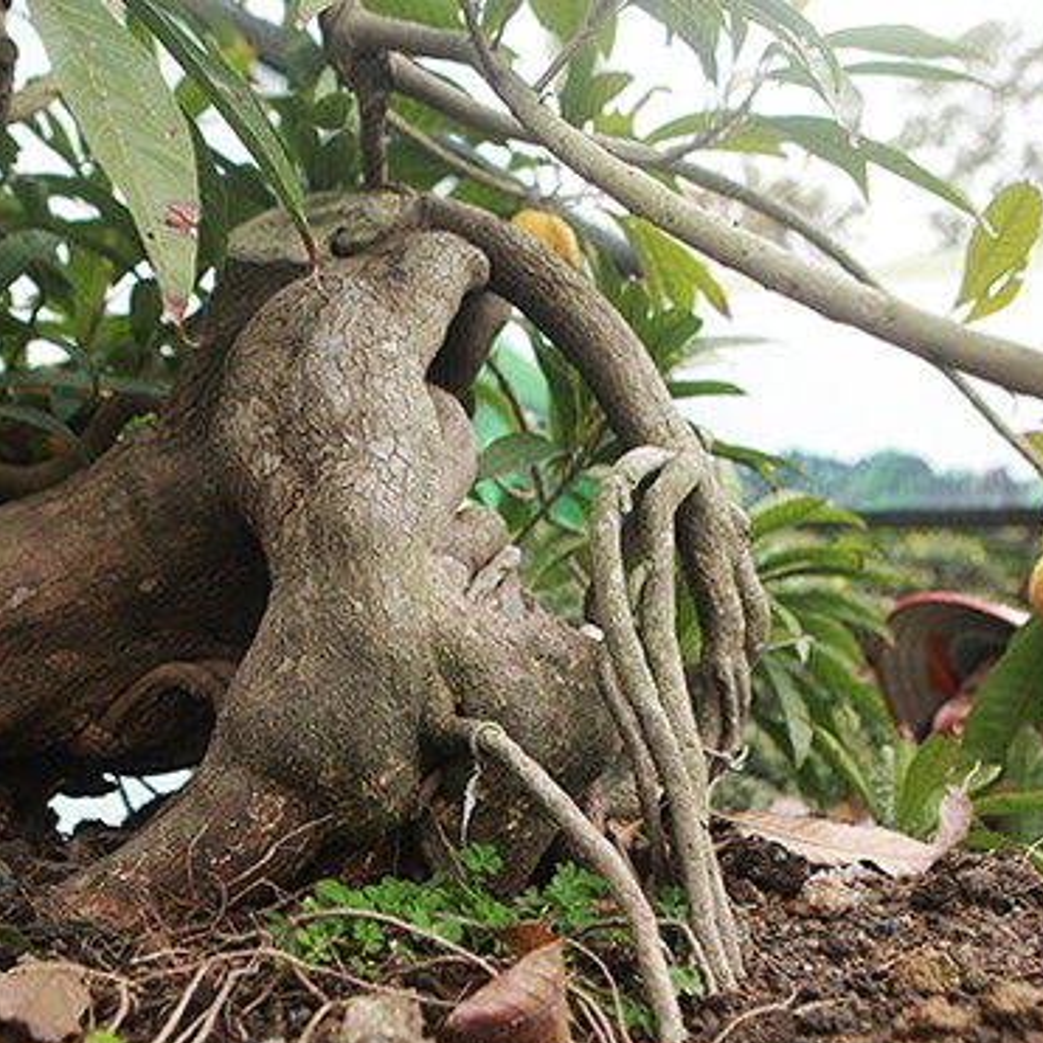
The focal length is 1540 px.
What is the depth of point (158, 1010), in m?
0.417
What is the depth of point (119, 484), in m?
0.580
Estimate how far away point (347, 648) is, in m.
0.479
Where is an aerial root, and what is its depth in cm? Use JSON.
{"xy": [664, 684], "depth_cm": 49.9}
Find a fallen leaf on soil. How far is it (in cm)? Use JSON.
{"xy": [864, 836], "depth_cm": 59.3}
